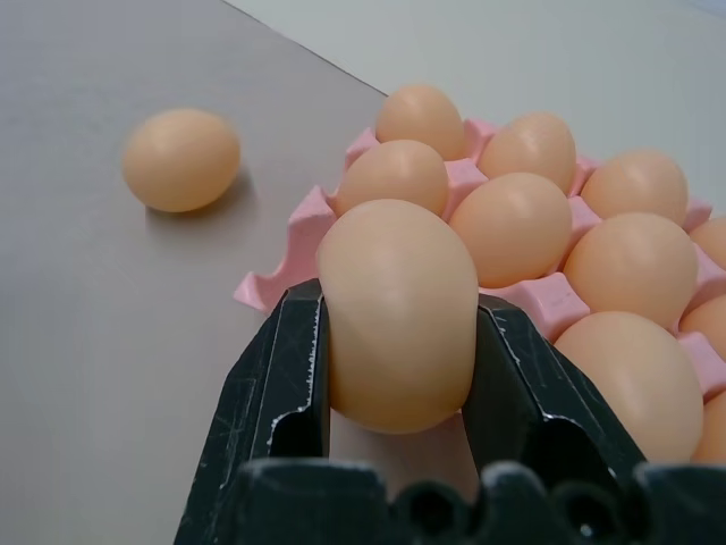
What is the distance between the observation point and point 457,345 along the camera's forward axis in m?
0.080

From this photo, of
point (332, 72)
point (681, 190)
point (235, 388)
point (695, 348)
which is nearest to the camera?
point (235, 388)

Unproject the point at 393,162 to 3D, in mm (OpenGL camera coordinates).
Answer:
(13, 40, -163)

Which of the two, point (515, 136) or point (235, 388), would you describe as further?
point (515, 136)

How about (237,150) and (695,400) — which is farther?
(237,150)

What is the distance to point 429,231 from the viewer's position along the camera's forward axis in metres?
0.093

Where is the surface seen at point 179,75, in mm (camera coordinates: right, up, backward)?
(-104, 116, -260)

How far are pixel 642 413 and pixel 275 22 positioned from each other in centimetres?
32.7

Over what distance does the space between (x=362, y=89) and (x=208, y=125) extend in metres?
0.130

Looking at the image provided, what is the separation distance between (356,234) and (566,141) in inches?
5.38

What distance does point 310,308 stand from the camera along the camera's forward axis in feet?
0.264

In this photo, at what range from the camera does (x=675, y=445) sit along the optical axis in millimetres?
106

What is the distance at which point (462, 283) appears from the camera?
0.086m

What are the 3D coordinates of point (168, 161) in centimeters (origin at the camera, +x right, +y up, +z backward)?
(-7.3, 4.3, -17.2)

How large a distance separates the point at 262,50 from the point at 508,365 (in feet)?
0.943

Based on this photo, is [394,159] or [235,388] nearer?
[235,388]

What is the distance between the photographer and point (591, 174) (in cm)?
19.2

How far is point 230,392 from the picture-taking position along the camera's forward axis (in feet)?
0.215

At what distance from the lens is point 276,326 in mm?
76

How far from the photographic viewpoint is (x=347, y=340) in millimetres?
81

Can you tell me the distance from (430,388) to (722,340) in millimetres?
117

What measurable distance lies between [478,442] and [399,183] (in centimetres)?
10.3

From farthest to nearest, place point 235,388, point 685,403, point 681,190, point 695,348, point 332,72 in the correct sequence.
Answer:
point 332,72 > point 681,190 > point 695,348 > point 685,403 > point 235,388
